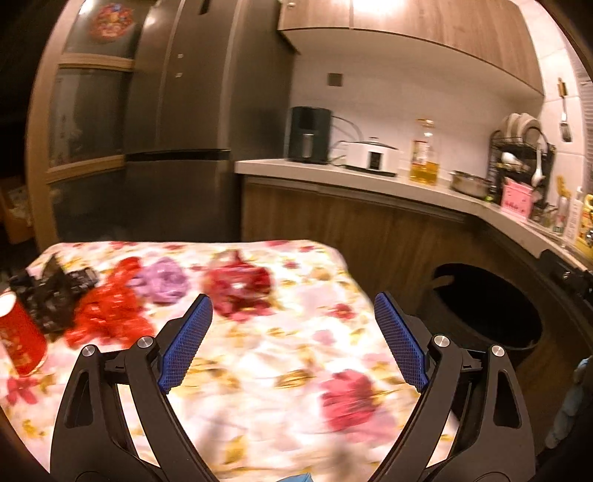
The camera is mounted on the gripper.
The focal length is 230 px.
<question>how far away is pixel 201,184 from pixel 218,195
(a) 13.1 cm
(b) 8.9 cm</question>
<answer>(b) 8.9 cm</answer>
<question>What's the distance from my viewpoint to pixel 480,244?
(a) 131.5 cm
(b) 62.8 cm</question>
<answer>(b) 62.8 cm</answer>
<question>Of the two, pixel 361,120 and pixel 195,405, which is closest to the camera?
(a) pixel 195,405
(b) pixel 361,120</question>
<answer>(a) pixel 195,405</answer>
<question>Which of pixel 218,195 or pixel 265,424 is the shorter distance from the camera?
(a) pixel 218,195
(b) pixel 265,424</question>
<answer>(b) pixel 265,424</answer>
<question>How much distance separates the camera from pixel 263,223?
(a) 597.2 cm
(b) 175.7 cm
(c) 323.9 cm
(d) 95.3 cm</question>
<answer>(d) 95.3 cm</answer>
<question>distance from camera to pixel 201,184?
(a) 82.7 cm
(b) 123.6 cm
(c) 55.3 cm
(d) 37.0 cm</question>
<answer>(a) 82.7 cm</answer>
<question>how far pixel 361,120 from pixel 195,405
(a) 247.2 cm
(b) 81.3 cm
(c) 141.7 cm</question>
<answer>(c) 141.7 cm</answer>
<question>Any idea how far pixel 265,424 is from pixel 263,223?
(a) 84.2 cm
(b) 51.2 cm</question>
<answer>(a) 84.2 cm</answer>
